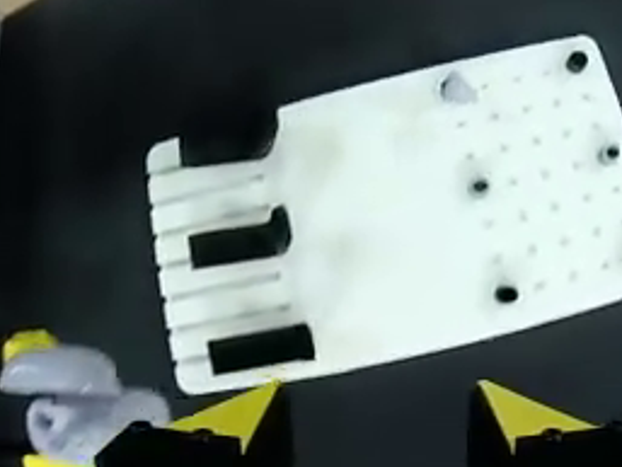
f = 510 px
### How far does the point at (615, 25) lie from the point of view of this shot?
267 millimeters

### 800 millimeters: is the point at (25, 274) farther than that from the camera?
nope

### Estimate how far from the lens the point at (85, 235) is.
342 millimeters

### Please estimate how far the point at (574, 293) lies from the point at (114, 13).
388 millimeters

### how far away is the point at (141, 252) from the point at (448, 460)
229 millimeters

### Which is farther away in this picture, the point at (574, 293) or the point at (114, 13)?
the point at (114, 13)

